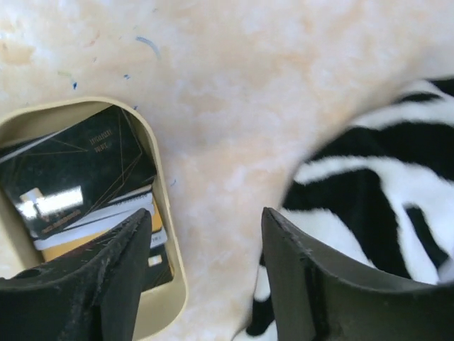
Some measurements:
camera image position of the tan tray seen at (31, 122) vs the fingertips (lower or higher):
Higher
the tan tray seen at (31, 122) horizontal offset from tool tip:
Left 11.4 cm
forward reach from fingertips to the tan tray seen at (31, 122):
7.1 cm
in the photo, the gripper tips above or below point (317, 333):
Above
